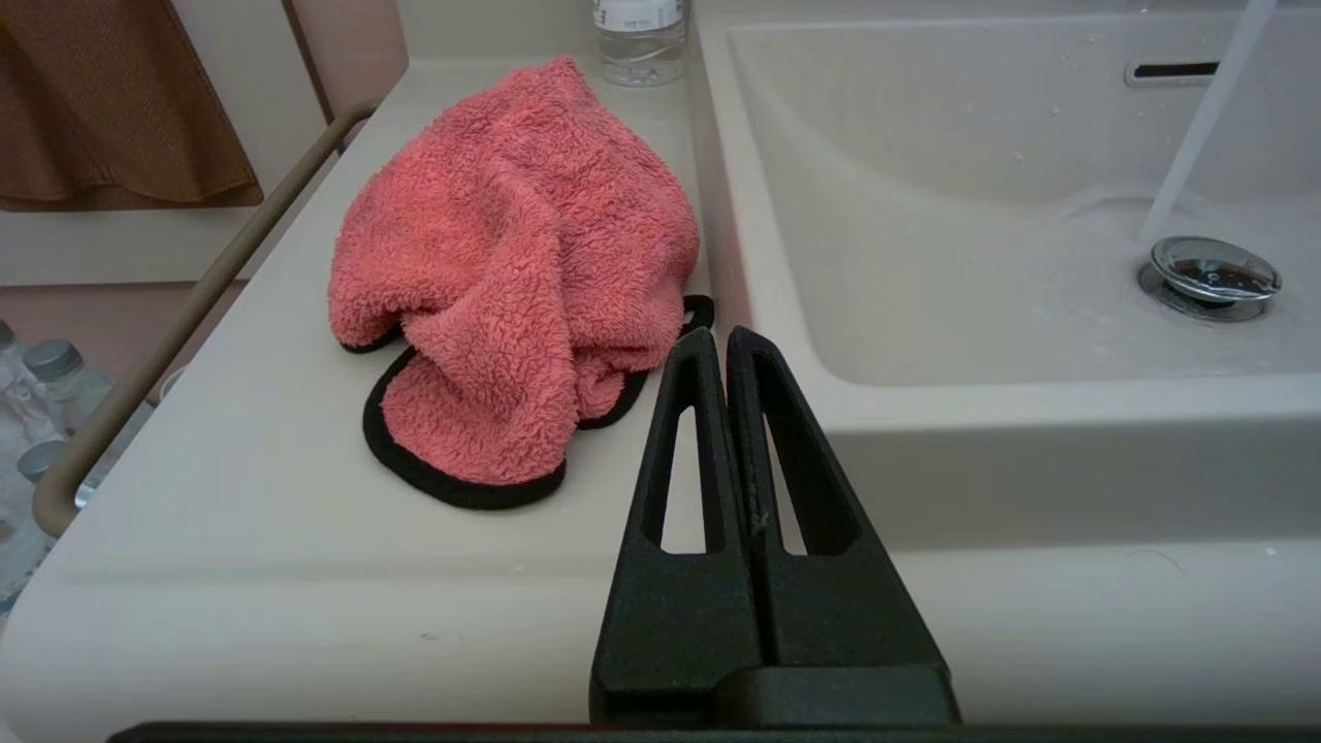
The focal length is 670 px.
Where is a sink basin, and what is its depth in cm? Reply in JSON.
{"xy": [928, 257], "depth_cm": 42.4}
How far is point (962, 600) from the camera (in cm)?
18.9
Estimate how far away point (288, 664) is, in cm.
17.8
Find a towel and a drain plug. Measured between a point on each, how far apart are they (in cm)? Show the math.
Towel: pixel (507, 267), depth ≈ 21.0 cm
Drain plug: pixel (1210, 273), depth ≈ 39.7 cm
Gap in the image plane ≈ 37.9 cm
Depth gap = 39.7 − 21.0 = 18.7 cm
Straight-line distance = √(gap in the image plane² + depth gap²) = √(37.9² + 18.7²) = 42.3 cm
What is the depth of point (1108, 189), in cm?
46.1
